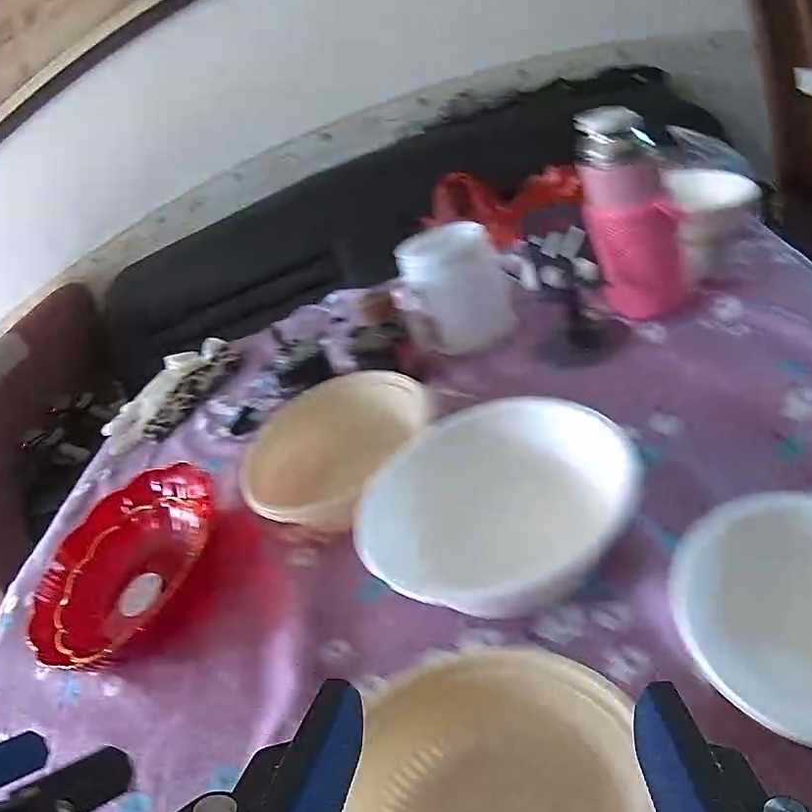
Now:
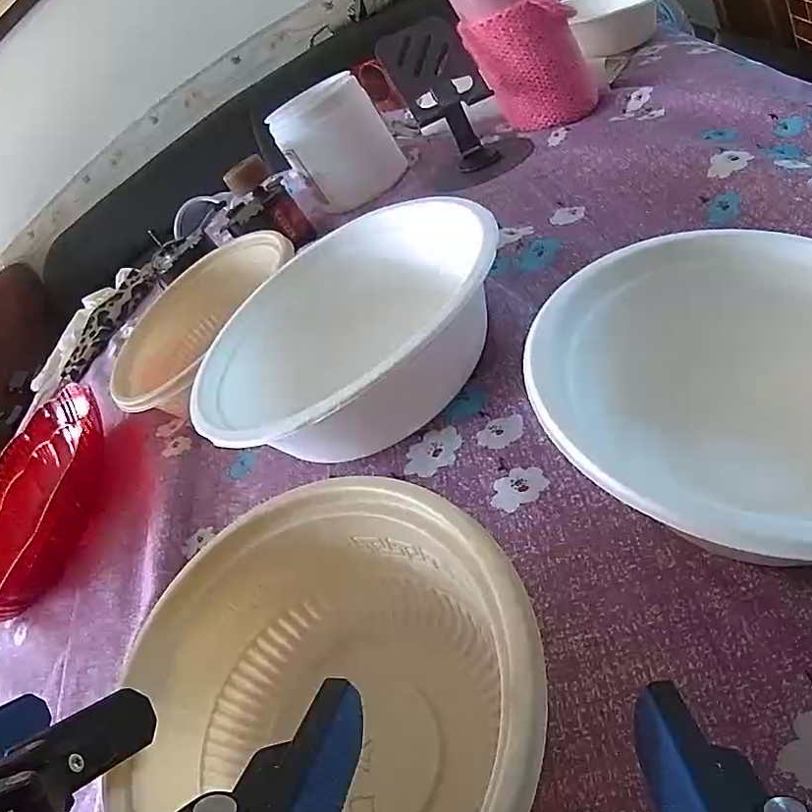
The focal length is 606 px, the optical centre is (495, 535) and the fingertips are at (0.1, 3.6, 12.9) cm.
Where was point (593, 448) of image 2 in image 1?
[700, 646]
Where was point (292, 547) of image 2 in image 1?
[465, 689]
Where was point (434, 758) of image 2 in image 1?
out of view
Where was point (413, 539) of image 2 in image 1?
[561, 697]
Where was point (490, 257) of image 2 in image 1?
[632, 484]
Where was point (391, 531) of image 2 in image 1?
[543, 690]
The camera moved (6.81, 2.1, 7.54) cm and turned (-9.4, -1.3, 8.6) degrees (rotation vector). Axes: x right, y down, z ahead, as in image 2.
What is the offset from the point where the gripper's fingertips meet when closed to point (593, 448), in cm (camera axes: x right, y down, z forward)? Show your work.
In image 1: (700, 646)
Lens distortion: too large to triangulate
Depth ≈ 13.1 cm
Right of the camera = (x − centre x) × depth / focal length = (593 − 495) × 13.1 / 606 = 2.1 cm
Down from the camera = (y − centre y) × depth / focal length = (448 − 535) × 13.1 / 606 = -1.9 cm
From the fingertips = (right, down, depth) − fingertips = (2.1, -1.9, 13.1) − (0.1, 3.6, 12.9) = (2.0, -5.5, 0.2) cm
Between the fingers? no
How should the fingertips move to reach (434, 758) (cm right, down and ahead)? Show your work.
In image 1: out of view, so can't triangulate
Depth ≈ 16.6 cm
Right of the camera ≈ -1.8 cm
Down from the camera ≈ 6.4 cm
From the fingertips = (right, down, depth) − fingertips = (-1.8, 6.4, 16.6) − (0.1, 3.6, 12.9) = (-1.9, 2.8, 3.7) cm
Between the fingers? no
